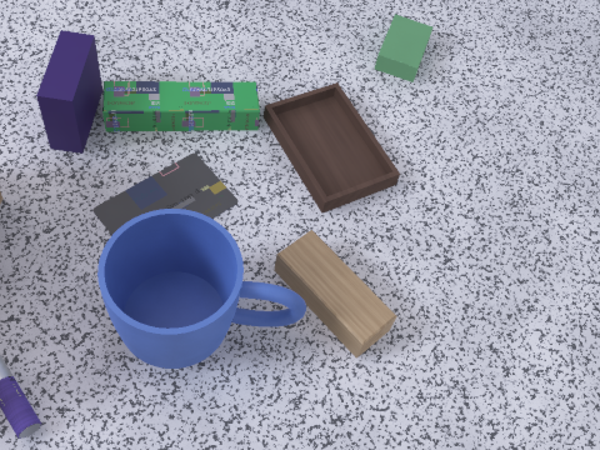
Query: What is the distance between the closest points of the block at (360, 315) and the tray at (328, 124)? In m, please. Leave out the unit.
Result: 0.030
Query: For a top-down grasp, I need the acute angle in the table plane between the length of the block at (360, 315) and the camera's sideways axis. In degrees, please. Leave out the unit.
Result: 48
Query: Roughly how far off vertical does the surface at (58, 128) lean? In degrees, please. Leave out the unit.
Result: 0
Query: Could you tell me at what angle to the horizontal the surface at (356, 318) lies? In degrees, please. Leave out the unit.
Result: 0
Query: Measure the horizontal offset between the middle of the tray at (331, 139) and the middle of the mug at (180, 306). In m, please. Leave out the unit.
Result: 0.177
